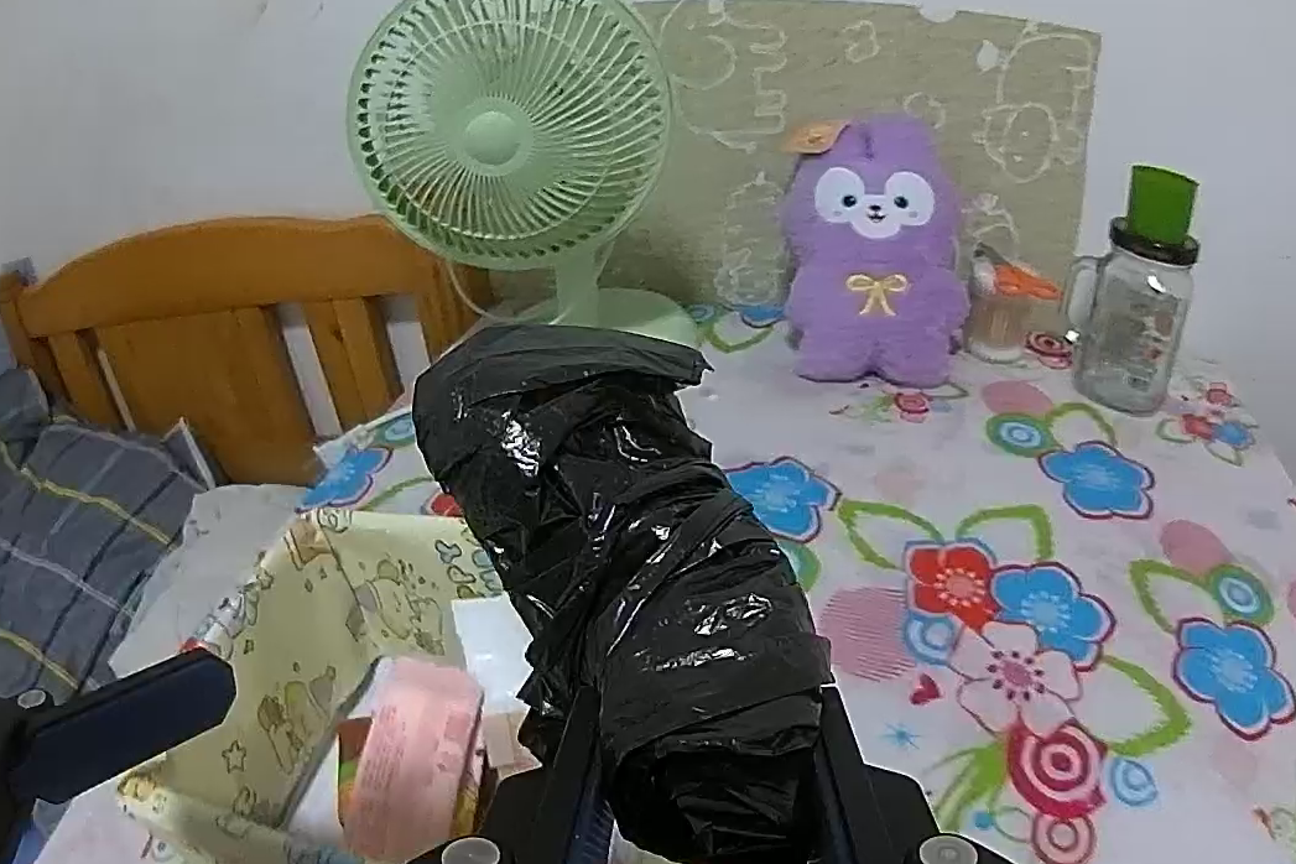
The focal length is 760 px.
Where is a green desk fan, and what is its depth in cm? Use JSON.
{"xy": [509, 103], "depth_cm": 40.1}
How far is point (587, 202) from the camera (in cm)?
45.8
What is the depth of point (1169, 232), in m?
0.443
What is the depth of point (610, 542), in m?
0.117
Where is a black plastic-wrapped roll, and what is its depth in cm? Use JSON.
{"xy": [652, 596], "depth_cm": 11.2}
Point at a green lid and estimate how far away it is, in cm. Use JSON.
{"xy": [1161, 198], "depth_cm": 43.4}
